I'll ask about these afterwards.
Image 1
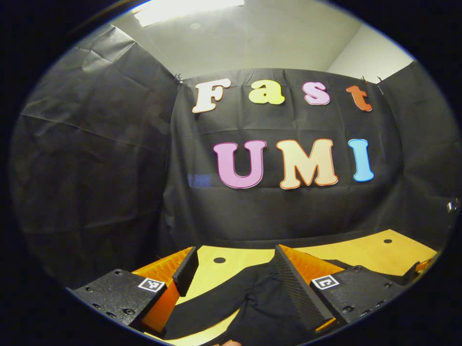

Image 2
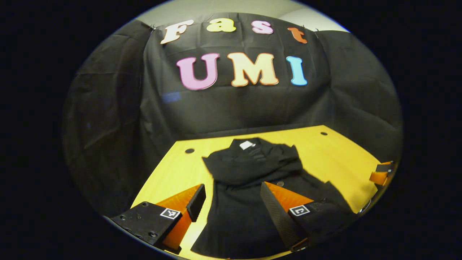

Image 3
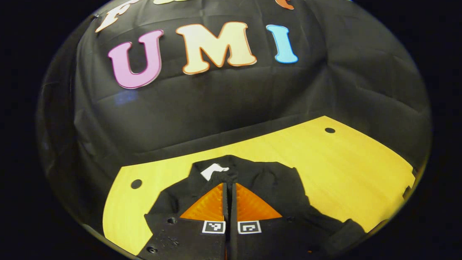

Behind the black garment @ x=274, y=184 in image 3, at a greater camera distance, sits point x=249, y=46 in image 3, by 258 mm.
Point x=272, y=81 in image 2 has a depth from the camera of 717 mm.
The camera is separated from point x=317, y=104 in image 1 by 764 mm.
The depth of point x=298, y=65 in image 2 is 665 mm.
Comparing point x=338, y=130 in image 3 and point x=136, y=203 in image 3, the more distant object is point x=338, y=130 in image 3.
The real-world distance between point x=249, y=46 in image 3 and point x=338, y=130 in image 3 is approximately 606 mm.
